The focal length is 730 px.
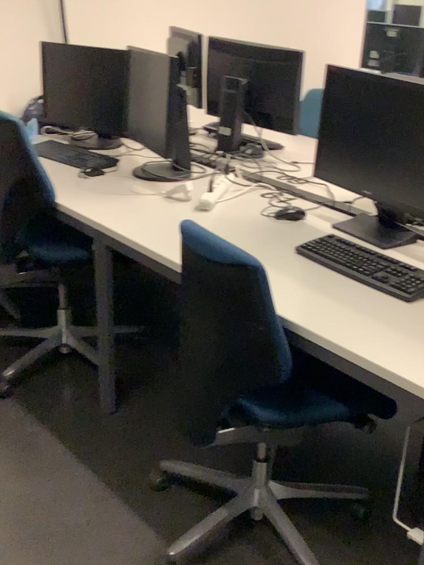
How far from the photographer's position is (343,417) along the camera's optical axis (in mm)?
1932

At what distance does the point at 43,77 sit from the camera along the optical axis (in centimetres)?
373

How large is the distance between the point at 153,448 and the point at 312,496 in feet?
2.02

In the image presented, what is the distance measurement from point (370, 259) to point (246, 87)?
146 centimetres

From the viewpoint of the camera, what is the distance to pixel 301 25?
4.77 m

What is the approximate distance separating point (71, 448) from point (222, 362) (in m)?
0.96

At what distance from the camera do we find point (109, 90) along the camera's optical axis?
336cm

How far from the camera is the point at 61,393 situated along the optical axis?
2.77 meters

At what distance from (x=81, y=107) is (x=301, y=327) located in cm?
217

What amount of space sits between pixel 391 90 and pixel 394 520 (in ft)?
4.09

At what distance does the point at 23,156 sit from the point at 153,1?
1.85 m

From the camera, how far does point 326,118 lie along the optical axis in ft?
7.90

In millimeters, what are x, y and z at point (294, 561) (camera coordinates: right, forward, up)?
(220, 1900, -742)

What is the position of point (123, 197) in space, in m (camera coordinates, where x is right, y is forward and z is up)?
(-0.32, 2.70, 0.31)

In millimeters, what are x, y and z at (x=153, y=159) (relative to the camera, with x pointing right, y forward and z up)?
(-251, 3212, 534)

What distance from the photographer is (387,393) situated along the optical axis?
1.70m

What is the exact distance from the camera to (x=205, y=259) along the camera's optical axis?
167 cm

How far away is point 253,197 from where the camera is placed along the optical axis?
108 inches
